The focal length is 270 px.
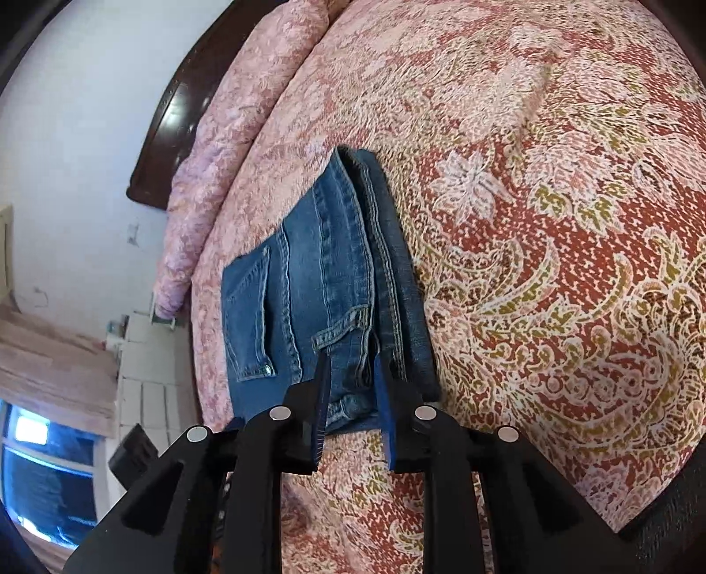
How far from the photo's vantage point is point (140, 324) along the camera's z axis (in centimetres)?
171.4

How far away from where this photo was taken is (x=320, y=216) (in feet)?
0.639

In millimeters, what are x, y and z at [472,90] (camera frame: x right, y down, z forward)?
(86, -149, 142)

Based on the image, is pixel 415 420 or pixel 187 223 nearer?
pixel 415 420

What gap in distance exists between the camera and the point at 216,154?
70.4cm

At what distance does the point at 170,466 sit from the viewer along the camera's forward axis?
50mm

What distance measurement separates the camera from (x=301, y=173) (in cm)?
31.4

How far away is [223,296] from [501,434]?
368 mm

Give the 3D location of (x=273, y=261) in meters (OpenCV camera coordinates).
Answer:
(-0.076, -0.033, 0.250)

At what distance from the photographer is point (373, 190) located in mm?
177

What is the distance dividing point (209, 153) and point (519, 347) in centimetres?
100.4

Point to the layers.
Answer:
(379, 274)

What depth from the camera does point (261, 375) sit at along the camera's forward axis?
236 millimetres

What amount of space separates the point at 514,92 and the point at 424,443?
0.645ft

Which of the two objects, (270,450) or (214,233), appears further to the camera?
(214,233)

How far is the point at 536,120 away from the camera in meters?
0.104

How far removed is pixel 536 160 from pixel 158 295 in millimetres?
1212

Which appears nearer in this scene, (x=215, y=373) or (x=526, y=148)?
(x=526, y=148)
